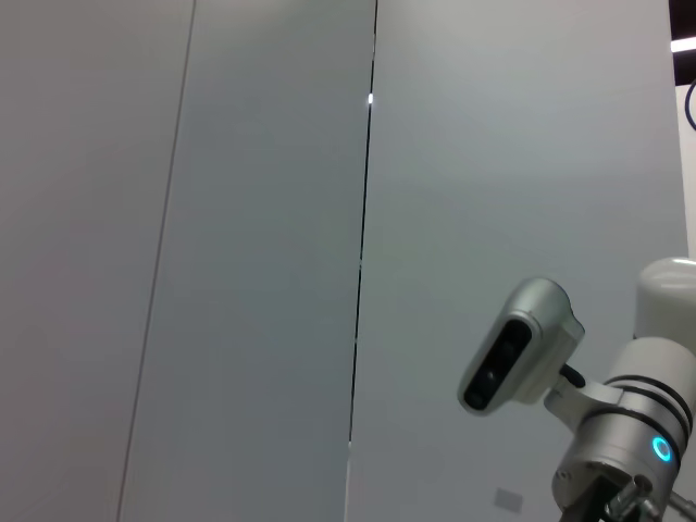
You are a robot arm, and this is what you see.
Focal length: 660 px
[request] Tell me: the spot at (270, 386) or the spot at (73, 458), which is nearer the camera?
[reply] spot at (73, 458)
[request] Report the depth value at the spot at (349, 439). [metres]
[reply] 0.827
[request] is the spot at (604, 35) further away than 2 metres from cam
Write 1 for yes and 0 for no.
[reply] 0
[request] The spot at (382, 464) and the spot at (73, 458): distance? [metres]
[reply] 0.426
